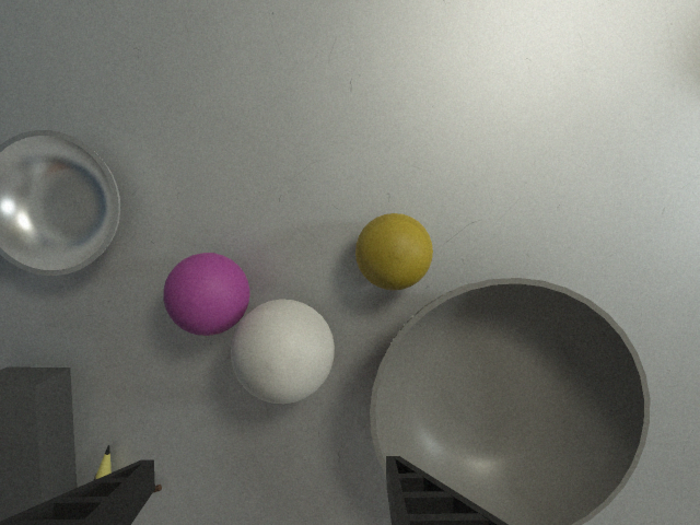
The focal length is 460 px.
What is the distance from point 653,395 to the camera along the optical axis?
0.283 metres

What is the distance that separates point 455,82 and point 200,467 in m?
0.284

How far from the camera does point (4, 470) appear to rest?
10.37 inches

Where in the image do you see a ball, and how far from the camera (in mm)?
(282,351), 229 mm

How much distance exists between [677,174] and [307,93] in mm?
221

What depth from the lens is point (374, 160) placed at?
0.896ft

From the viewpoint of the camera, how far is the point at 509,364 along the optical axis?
0.916ft

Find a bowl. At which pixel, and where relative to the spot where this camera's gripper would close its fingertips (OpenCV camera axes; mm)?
[515, 400], offset (126, 18, 137)

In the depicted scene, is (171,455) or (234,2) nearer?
(234,2)

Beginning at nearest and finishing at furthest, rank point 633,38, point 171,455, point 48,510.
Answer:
point 48,510, point 633,38, point 171,455

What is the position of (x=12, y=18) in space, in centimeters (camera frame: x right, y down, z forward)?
(-19.7, -14.3, 27.0)

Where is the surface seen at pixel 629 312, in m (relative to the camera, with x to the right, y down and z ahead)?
(0.169, 0.030, 0.279)

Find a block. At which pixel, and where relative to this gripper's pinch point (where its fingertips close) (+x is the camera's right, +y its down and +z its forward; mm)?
[35, 438], offset (-153, 33, 116)

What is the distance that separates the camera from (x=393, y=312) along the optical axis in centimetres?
28.2

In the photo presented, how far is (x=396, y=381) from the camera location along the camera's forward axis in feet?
0.876

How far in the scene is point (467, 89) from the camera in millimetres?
268

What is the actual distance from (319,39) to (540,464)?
0.921 feet

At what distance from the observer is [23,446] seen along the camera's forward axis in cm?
26.2

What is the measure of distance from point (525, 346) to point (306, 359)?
135mm
